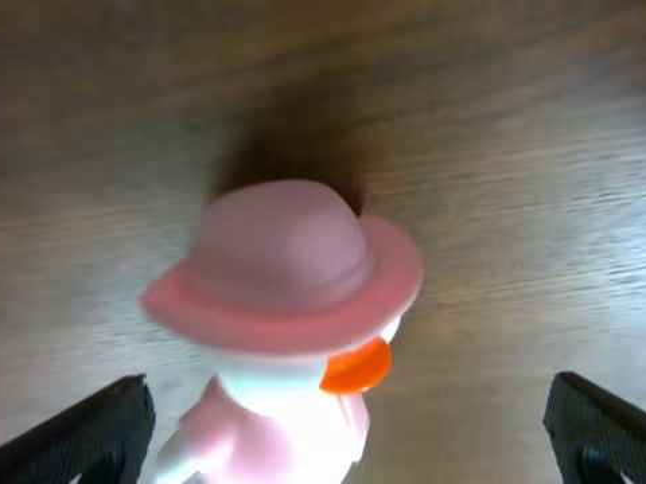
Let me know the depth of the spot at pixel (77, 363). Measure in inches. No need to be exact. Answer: 7 in
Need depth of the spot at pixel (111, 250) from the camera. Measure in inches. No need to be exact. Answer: 6 in
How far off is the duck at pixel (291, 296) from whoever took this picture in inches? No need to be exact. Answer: 4 in
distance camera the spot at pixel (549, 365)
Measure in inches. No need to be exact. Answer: 6 in
